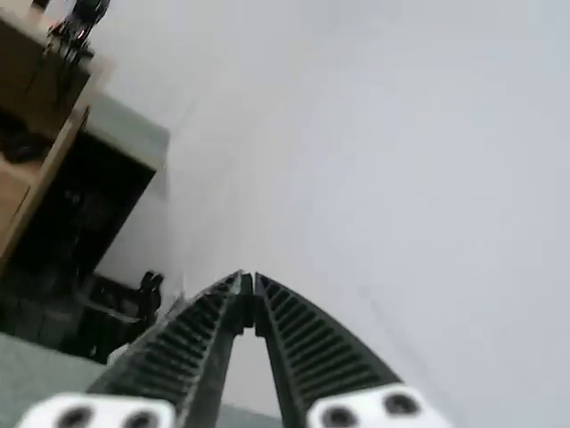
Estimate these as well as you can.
What's the distance to the pale wall seen at column 401, row 134 from the camera position?
[1] 1150 millimeters
[2] 3410 millimeters
[3] 668 millimeters
[4] 1980 millimeters
=> [3]
What's the distance to the spot at pixel column 354, row 301 from the camera position?
[1] 179 millimeters
[2] 337 millimeters
[3] 635 millimeters
=> [3]
What's the distance to the spot at pixel column 443, row 390 from the camera position?
[1] 830 millimeters
[2] 1443 millimeters
[3] 274 millimeters
[4] 477 millimeters
=> [4]
What's the distance to the spot at pixel column 390, row 301 from the camera position?
[1] 578 millimeters
[2] 906 millimeters
[3] 1419 millimeters
[4] 369 millimeters
=> [1]
What's the distance to the spot at pixel column 230, row 194 from the camera position?
[1] 1587 millimeters
[2] 1096 millimeters
=> [2]
What's the distance to the spot at pixel column 175, row 32 from the camera position?
[1] 1601 millimeters
[2] 1127 millimeters
[3] 794 millimeters
=> [2]
Estimate the distance between the camera and the spot at pixel column 165, row 355.
[1] 179 millimeters
[2] 45 millimeters
[3] 89 millimeters
=> [3]
